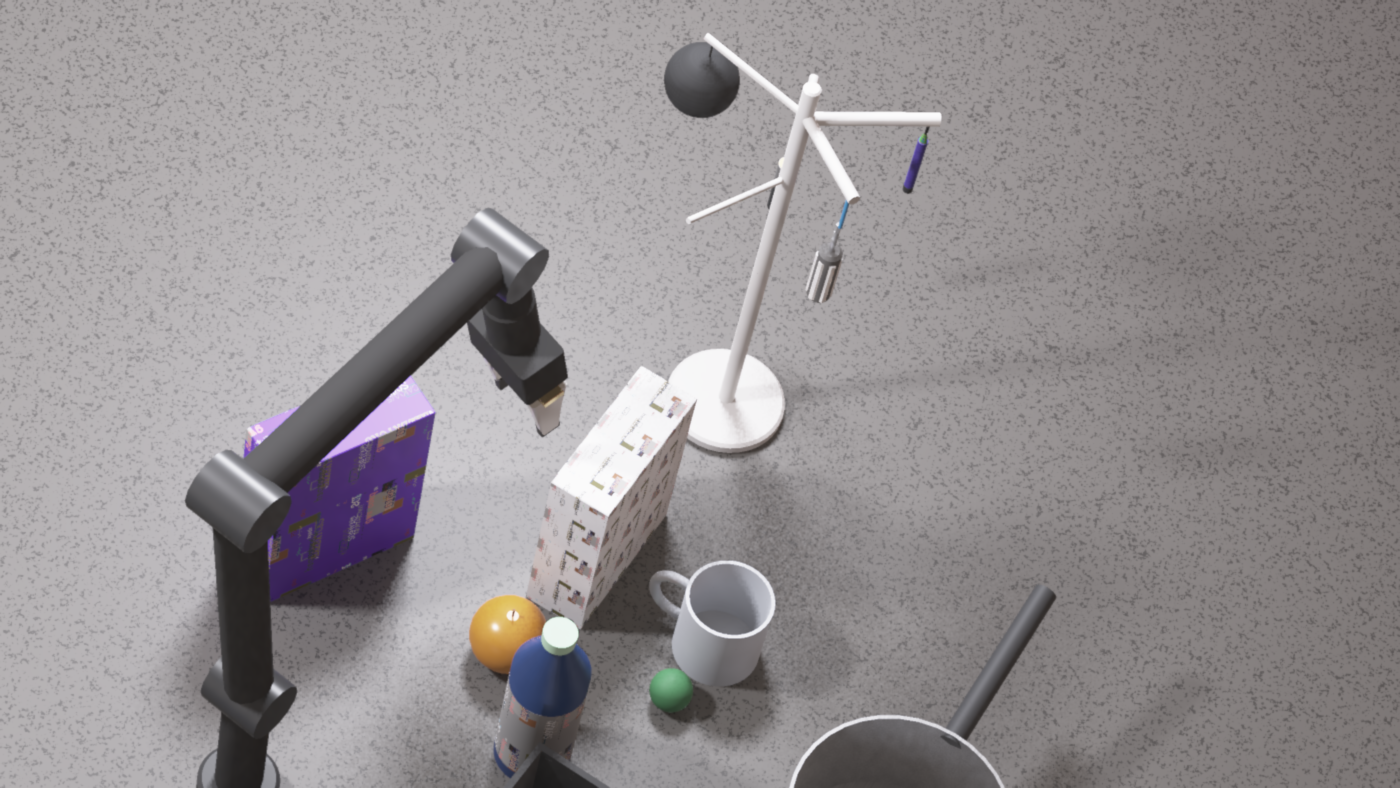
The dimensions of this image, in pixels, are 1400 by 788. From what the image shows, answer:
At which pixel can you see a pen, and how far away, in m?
[915, 164], 3.528 m

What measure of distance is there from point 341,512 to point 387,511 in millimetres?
62

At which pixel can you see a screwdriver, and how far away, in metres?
[825,270], 3.491 metres

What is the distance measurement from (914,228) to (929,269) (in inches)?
2.00

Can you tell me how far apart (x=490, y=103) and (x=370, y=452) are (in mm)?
593

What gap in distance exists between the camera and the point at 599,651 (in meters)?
3.656

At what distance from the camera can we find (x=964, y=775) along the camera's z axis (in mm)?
3555

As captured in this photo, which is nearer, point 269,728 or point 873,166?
point 269,728

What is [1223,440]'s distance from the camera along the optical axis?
3895mm

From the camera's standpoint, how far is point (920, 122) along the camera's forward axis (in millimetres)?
3476

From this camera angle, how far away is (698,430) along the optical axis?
3.792m

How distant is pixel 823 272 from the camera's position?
349.4 cm

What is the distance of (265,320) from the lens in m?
3.805

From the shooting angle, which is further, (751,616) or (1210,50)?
(1210,50)

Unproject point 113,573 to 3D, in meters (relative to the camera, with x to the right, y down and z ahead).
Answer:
(-0.531, 0.163, 3.625)

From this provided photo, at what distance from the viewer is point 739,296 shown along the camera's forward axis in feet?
12.810

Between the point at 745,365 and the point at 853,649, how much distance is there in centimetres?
31.6

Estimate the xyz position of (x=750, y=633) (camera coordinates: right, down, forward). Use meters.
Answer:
(0.045, 0.215, 3.589)

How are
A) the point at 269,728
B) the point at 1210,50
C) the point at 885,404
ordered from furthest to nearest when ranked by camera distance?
the point at 1210,50 > the point at 885,404 > the point at 269,728
